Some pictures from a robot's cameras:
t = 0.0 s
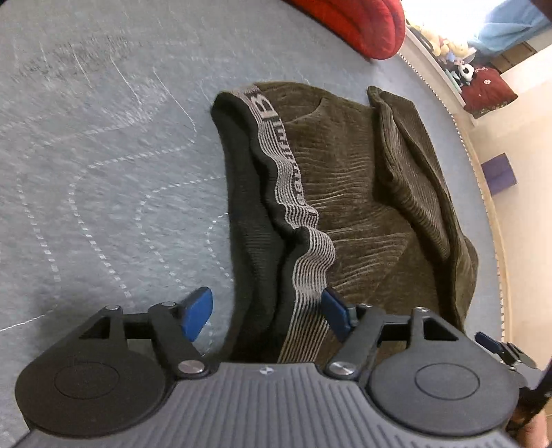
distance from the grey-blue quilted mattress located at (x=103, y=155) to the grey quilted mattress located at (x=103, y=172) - 1.6 cm
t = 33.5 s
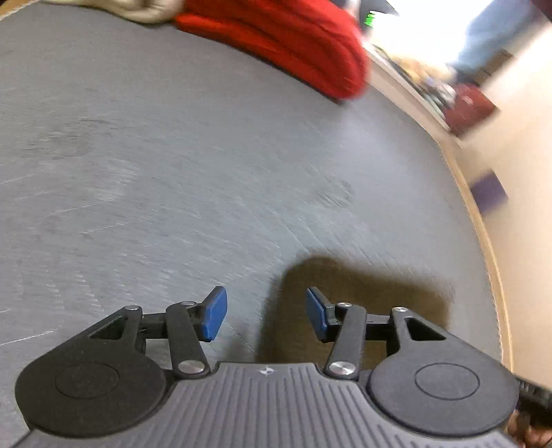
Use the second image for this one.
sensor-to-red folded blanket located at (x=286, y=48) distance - 54.6 cm
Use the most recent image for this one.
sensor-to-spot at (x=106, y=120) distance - 24.1 cm
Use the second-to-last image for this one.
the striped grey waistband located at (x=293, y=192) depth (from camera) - 20.9 cm
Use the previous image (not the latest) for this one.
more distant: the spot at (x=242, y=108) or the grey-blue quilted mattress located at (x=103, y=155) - the spot at (x=242, y=108)
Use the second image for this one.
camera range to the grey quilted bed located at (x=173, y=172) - 25.9 cm
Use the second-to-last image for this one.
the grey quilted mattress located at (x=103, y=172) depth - 15.8 cm
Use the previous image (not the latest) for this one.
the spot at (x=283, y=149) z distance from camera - 22.3 cm
